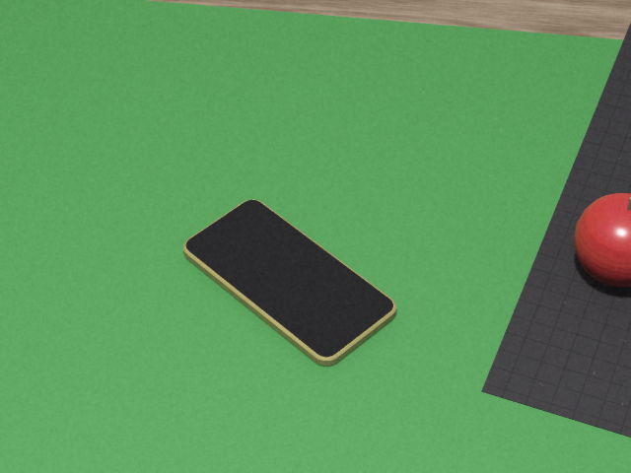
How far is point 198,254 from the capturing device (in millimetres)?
1014

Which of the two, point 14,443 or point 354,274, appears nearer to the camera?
point 14,443

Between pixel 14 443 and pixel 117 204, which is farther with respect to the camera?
pixel 117 204

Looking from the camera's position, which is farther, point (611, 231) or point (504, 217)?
point (504, 217)

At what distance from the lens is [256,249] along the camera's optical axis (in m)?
1.017

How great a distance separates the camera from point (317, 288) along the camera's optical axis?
3.254 ft

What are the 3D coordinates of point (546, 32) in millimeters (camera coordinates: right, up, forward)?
(252, 223, 1595)

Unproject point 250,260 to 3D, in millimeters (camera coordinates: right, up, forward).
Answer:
(-45, -17, 1010)

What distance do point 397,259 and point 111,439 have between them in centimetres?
23.9

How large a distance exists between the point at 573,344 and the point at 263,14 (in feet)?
1.353

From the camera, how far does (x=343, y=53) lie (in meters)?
1.174

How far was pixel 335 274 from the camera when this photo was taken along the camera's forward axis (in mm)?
1000

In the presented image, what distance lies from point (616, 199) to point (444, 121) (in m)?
0.186

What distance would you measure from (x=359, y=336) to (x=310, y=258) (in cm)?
7.7

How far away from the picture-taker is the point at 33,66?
1.167m

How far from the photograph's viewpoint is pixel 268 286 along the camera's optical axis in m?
0.993

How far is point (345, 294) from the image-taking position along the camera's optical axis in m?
0.988
